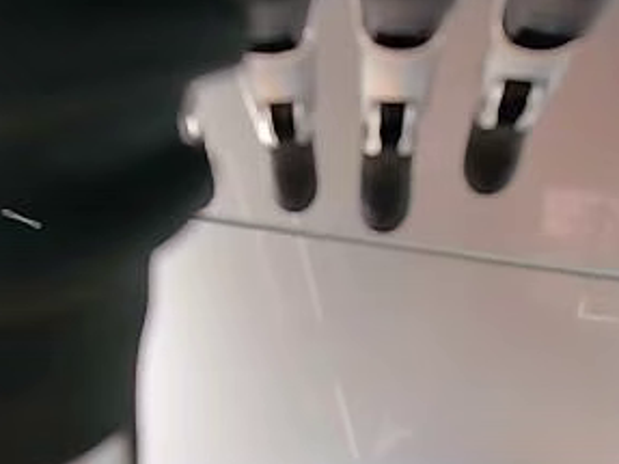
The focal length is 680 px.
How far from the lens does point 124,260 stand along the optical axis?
65 millimetres

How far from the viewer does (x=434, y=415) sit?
0.551 m

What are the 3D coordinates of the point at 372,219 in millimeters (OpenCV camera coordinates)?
(18, -3, 205)

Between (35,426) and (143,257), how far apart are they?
0.020 metres

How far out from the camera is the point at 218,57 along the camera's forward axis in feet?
0.219

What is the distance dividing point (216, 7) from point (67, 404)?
3.9cm

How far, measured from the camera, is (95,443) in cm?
6.9

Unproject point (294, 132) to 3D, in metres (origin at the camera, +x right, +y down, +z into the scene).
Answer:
(-0.004, -0.023, 0.175)

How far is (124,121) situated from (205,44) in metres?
0.010

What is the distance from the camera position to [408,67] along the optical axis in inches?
6.34

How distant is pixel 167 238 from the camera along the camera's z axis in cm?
6.9

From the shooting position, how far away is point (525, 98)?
0.162 metres

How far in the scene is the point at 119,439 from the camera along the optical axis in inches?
2.84

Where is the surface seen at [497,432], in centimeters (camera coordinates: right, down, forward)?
(15.2, 16.0, 53.2)

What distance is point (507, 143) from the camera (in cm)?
17.4
